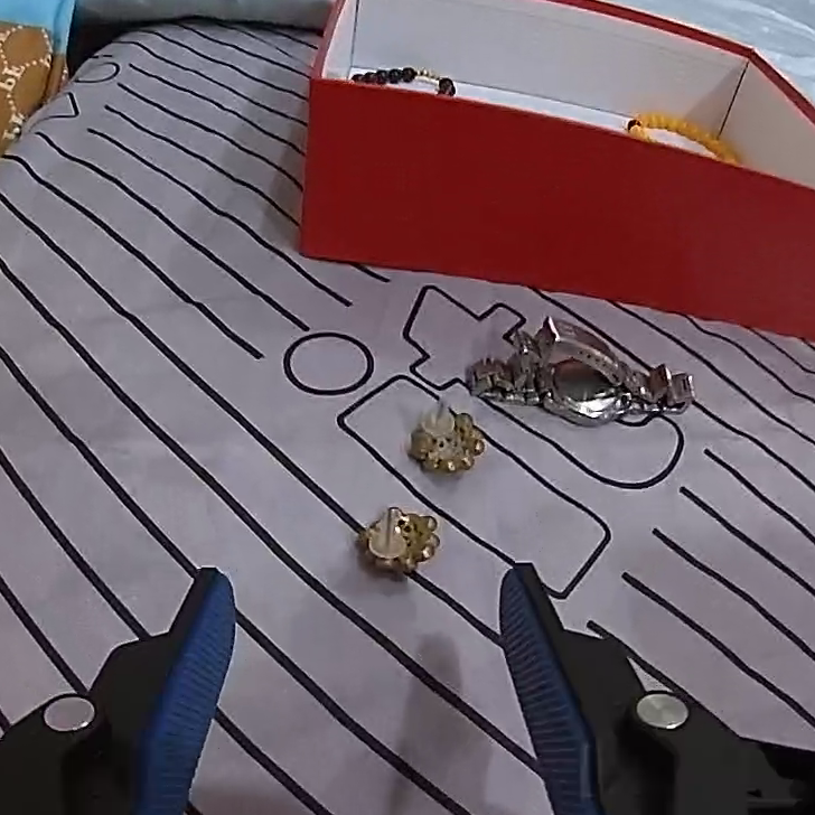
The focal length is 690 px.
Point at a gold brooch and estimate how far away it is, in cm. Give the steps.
Pixel: (447, 438)
Endpoints: (421, 417), (472, 467)
Size in the image = √((472 - 421)² + (467 - 417)²) = 71 px
Actual size ≈ 1.9 cm
Depth = focal length × actual size / size in the image = 690 × 1.9 / 71 = 18.5 cm
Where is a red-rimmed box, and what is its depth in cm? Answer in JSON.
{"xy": [521, 180], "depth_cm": 20.0}
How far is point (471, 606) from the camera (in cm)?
15.5
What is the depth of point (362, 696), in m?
0.14
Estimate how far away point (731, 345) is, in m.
0.23
